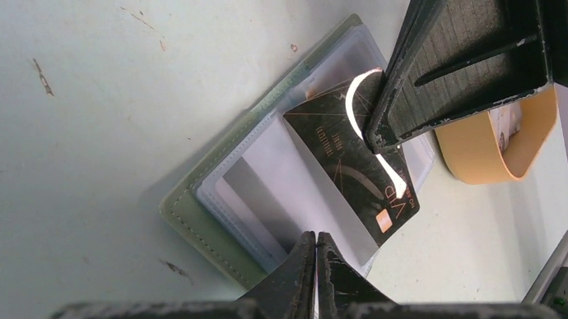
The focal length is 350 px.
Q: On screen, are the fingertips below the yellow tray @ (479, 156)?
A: Yes.
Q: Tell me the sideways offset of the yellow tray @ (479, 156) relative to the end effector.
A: 11.0 cm right.
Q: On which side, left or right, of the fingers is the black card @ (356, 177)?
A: Right.
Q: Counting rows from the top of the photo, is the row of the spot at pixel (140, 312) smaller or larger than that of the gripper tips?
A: Larger.
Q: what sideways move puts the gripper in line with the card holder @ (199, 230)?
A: 4.3 cm left.
